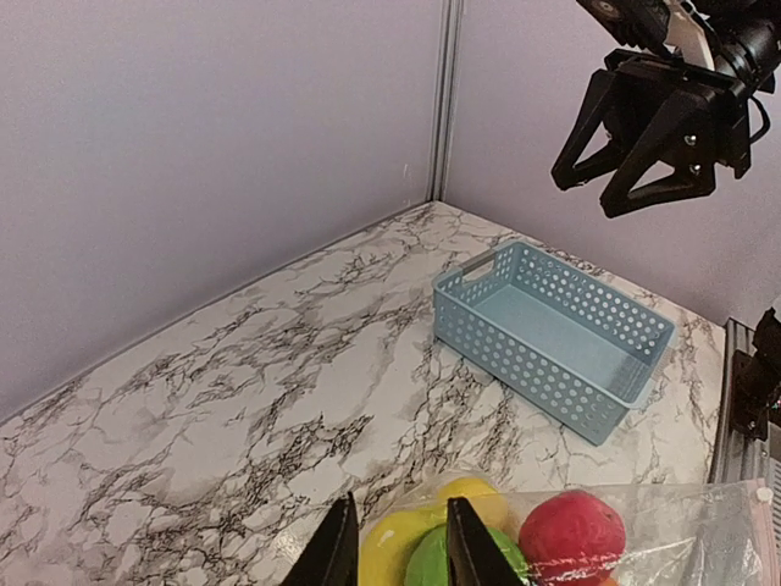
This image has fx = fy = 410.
the red apple forward separation from the fingertips along the gripper's pointing direction - 81 mm
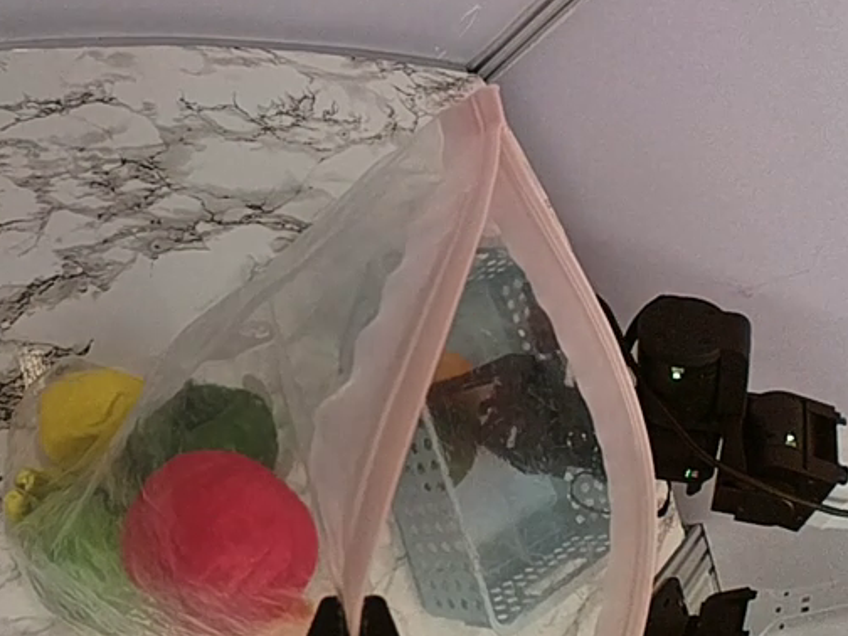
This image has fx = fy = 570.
the bag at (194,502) forward separation from the fingertips along the gripper's pointing direction - 89 mm
